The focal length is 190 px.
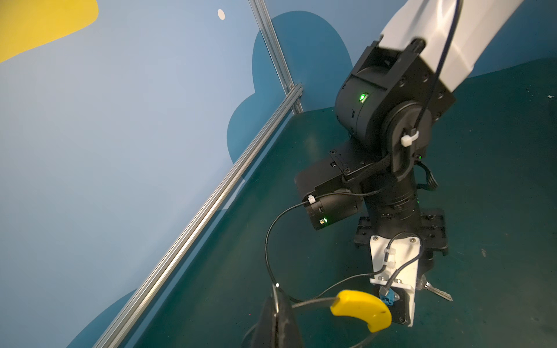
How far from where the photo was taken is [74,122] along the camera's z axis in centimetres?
36.6

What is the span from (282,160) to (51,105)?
1.742 ft

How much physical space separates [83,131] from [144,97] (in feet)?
0.437

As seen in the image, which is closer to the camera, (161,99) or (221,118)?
(161,99)

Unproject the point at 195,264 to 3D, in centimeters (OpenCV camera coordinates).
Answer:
(-21.6, 18.2, 53.9)

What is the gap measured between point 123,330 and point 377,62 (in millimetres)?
598

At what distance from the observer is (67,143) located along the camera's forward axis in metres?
0.361

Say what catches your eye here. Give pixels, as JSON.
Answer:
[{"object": "yellow sleeve", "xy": [360, 309]}]

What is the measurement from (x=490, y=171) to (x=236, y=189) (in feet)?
1.977

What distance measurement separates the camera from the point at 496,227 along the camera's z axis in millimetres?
296

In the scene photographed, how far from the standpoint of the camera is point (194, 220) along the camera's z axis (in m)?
0.540

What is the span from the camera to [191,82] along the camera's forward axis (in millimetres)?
523

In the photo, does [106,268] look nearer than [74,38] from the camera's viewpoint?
No

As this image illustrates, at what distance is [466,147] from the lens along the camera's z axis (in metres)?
0.397

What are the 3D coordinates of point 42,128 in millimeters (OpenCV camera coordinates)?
(-398, -107, 336)

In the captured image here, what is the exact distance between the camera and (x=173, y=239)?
534 millimetres

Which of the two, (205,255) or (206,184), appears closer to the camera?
(205,255)

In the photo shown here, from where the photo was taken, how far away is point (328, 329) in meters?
0.310
